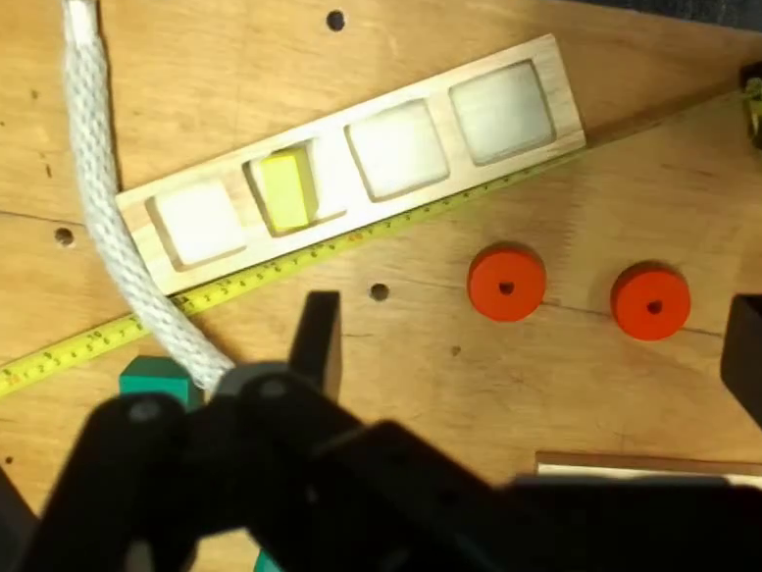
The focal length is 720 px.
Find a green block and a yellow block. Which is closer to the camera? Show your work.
Green block: at (151, 374), depth ≈ 34.8 cm
Yellow block: at (286, 166), depth ≈ 31.3 cm
Depths: 31.3 < 34.8
Closer: yellow block
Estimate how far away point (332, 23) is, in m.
0.328
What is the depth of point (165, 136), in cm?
34.1
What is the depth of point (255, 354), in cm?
36.6
